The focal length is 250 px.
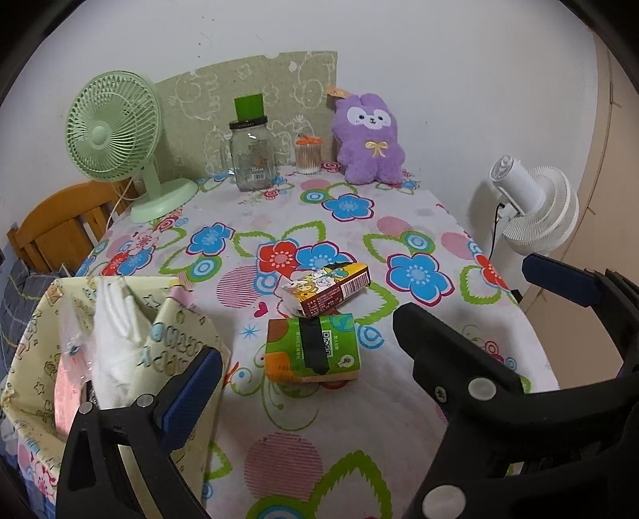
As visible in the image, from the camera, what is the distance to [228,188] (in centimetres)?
46.7

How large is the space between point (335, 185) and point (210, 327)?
0.371 meters

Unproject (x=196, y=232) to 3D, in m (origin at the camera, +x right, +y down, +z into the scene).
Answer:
(-0.200, -0.075, 0.351)

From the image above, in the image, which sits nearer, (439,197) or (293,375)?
(293,375)

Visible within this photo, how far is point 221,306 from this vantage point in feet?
0.802

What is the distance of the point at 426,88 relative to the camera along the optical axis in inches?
16.55

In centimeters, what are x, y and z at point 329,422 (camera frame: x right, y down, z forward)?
(0.6, 10.7, 16.2)

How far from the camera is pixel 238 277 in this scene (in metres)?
0.275

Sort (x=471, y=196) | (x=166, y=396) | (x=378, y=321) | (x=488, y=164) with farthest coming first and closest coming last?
1. (x=471, y=196)
2. (x=488, y=164)
3. (x=378, y=321)
4. (x=166, y=396)

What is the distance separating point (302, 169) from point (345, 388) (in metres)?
0.451

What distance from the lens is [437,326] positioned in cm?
6.9

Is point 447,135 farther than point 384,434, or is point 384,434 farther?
point 447,135

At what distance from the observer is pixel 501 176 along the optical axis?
0.451m

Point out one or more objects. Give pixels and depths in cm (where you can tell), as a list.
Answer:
- yellow fabric basket [43,359]
- wooden chair [60,227]
- white fan [535,208]
- green tissue pack [312,346]: 18.7 cm
- small cartoon-print box [326,288]: 20.3 cm
- green lid [249,107]: 33.6 cm

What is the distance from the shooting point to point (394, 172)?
0.433 m

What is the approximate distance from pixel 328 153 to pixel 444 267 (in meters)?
0.411

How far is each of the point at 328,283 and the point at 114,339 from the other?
166 mm

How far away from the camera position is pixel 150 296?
5.51 inches
